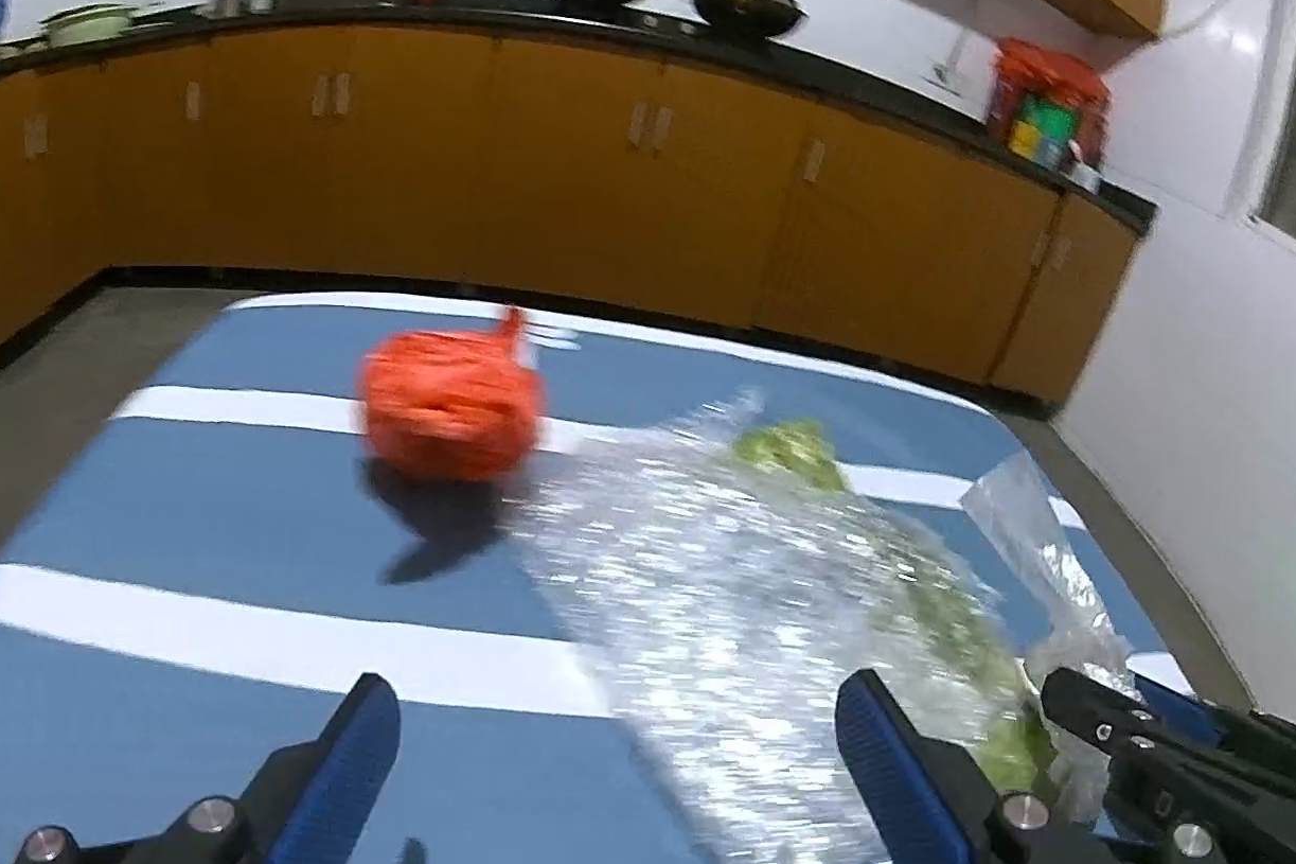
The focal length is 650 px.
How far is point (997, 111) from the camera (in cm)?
157.4
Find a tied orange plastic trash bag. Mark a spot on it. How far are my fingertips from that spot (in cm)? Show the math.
Where the fingertips would meet: at (620, 686), depth ≈ 13.1 cm
Tied orange plastic trash bag: at (450, 399), depth ≈ 20.8 cm
Forward = object depth - fingertip depth = 20.8 - 13.1 = 7.7 cm
Right of the fingertips ≈ -5.6 cm
Down from the fingertips ≈ -7.4 cm
Straight-line distance = √(forward² + right² + down²) = √(7.7² + (-5.6)² + (-7.4)²) = 12.1 cm
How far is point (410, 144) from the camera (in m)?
1.274
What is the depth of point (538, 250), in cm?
147.2
